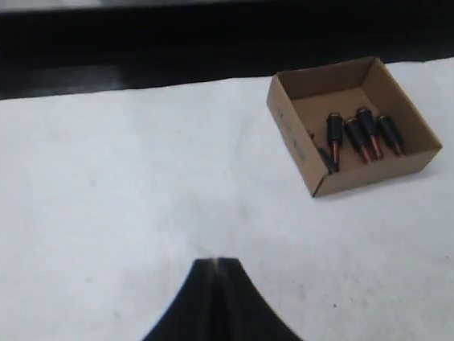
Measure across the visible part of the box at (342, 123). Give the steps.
Actual size ≈ 19.0 cm
Opposite edges: (284, 139), (413, 105)
Apparent size = √((413 - 284)² + (139 - 105)²) = 133 px
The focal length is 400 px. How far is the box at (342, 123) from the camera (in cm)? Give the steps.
Depth = focal length × actual size / apparent size = 400 × 19.0 / 133 = 57.1 cm
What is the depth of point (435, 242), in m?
0.485
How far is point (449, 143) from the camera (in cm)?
59.0
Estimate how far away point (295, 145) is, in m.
0.546
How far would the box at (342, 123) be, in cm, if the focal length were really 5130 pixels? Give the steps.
Depth = focal length × actual size / apparent size = 5130 × 19.0 / 133 = 732.9 cm
